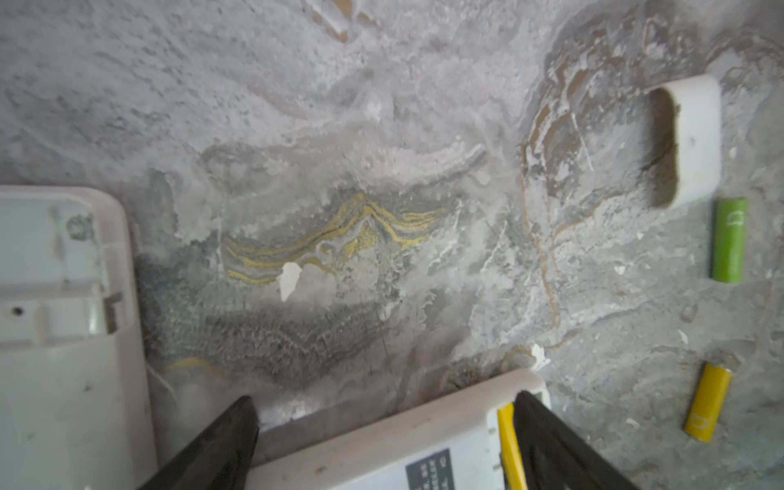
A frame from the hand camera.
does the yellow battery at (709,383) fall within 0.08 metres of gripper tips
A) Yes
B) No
B
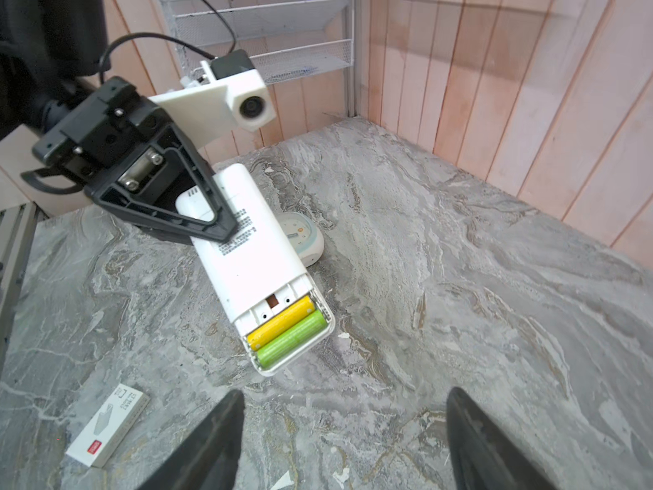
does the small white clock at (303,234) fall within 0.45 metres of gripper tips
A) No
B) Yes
B
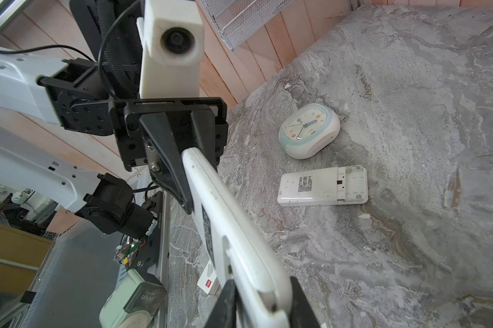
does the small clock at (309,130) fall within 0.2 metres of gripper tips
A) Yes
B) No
B
